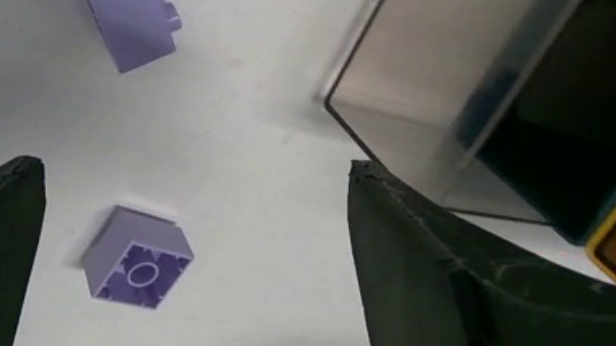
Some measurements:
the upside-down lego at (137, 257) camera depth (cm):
26
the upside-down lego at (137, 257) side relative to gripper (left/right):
left
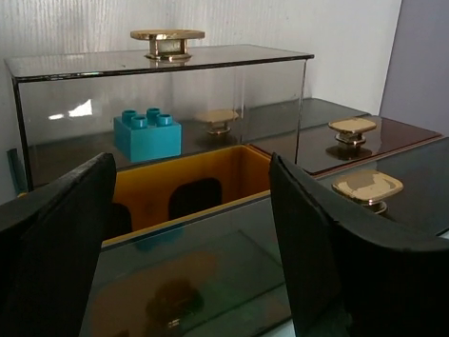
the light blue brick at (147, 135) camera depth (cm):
21
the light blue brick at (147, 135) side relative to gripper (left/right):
left
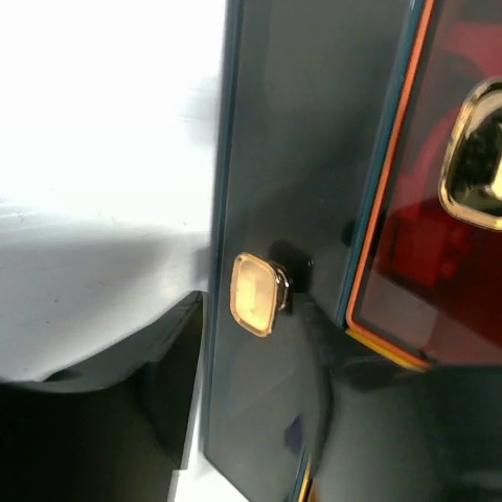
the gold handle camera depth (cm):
19
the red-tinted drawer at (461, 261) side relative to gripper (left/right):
right
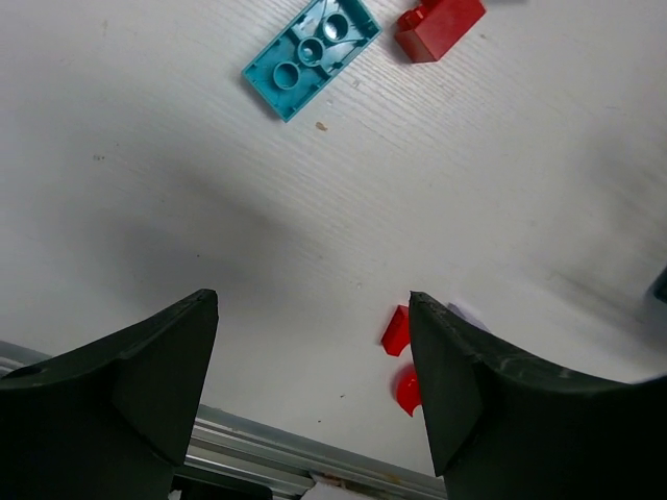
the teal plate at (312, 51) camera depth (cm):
20
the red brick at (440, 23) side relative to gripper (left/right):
right
